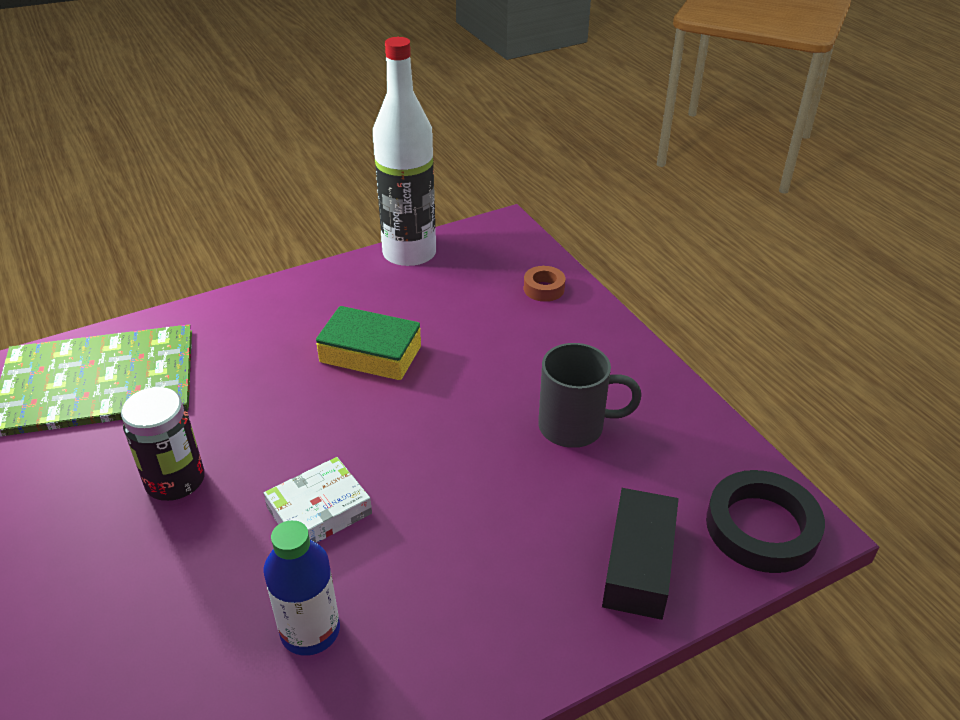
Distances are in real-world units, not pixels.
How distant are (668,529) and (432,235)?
56.6 centimetres

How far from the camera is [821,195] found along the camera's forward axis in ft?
8.96

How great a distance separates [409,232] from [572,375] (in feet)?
1.11

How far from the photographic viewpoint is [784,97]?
3229 mm

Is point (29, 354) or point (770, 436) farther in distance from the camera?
point (770, 436)

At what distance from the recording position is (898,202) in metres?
2.70

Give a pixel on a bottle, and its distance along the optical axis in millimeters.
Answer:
[301,590], 753 millimeters

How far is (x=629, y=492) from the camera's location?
2.977 feet

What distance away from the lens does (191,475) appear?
937mm

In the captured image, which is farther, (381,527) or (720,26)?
(720,26)

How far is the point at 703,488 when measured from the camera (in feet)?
3.16

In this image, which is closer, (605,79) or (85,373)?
(85,373)

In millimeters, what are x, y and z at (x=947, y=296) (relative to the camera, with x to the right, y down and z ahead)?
(1207, -164, 2357)

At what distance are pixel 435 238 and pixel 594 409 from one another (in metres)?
0.42

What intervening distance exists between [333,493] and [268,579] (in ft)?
0.57

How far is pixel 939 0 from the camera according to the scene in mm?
3948

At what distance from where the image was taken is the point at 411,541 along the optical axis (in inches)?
35.82

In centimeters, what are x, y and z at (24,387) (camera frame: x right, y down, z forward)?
(-53.0, 3.2, 106.1)
